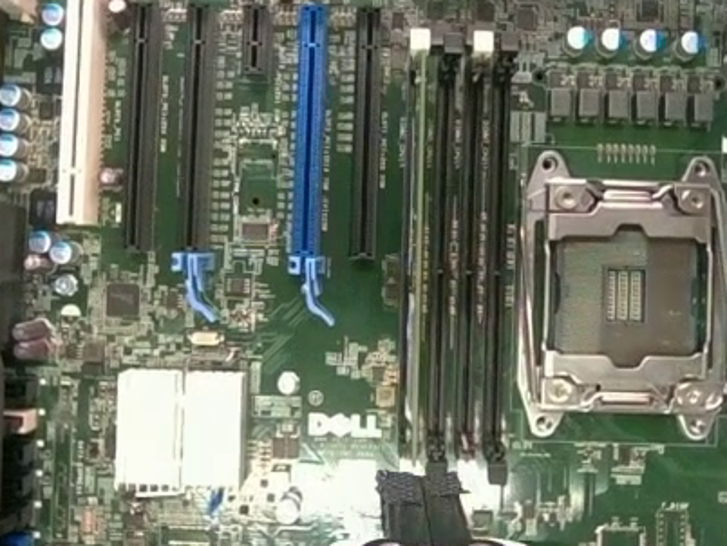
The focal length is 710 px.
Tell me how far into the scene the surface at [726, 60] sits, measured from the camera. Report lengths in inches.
10.1 inches
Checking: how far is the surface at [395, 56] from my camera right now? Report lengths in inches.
10.3 inches
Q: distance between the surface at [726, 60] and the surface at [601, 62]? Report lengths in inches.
1.9 inches
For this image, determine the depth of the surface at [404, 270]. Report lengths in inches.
10.4 inches
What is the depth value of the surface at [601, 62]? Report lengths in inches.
10.2 inches
